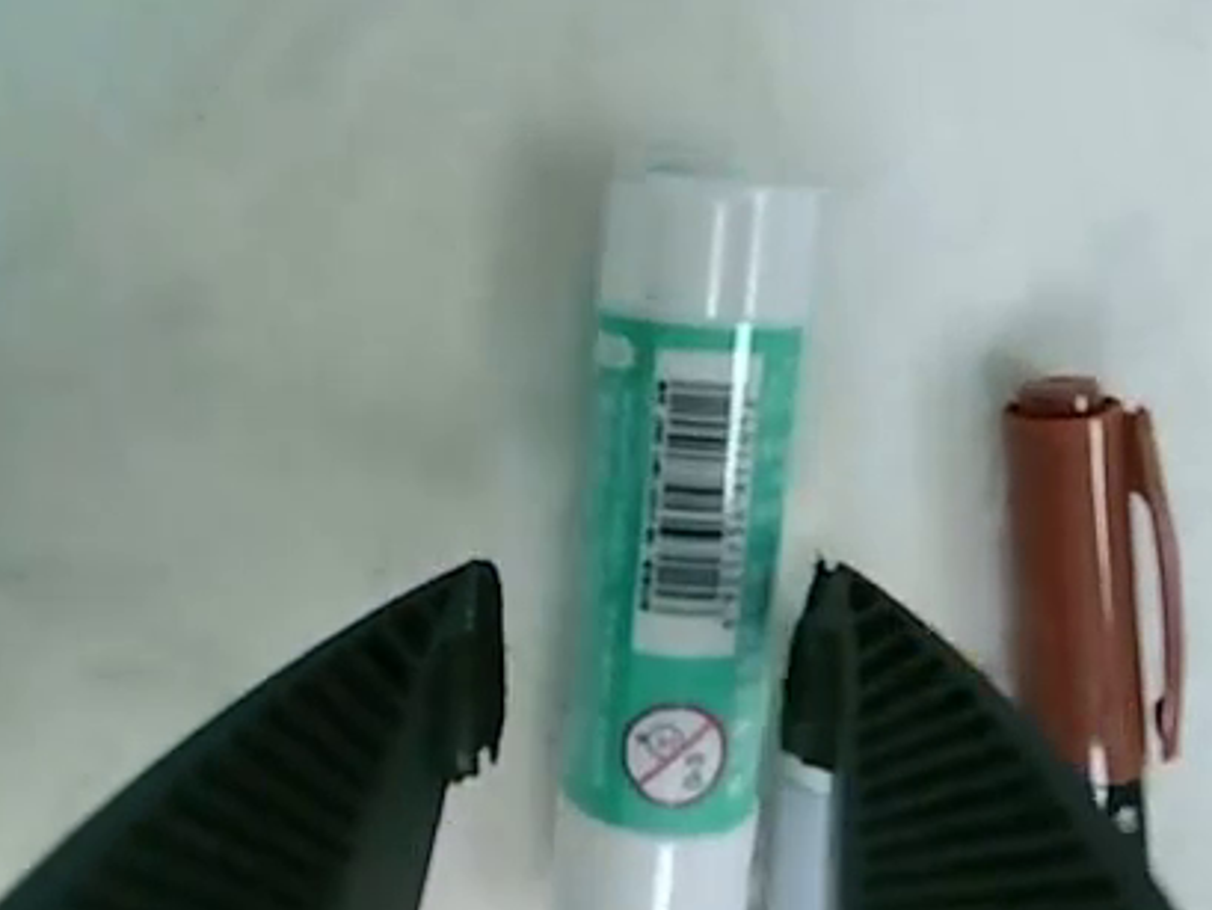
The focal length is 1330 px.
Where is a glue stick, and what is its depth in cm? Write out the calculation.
Pixel: (700, 366)
Endpoints: (577, 594), (771, 614)
Size in pixels = √((771 − 577)² + (614 − 594)²) = 195 px
Real size ≈ 2.1 cm
Distance = focal length × real size / size in pixels = 1330 × 2.1 / 195 = 14.3 cm
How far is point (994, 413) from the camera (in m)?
0.15
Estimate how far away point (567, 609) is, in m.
0.15
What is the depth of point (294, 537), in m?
0.15
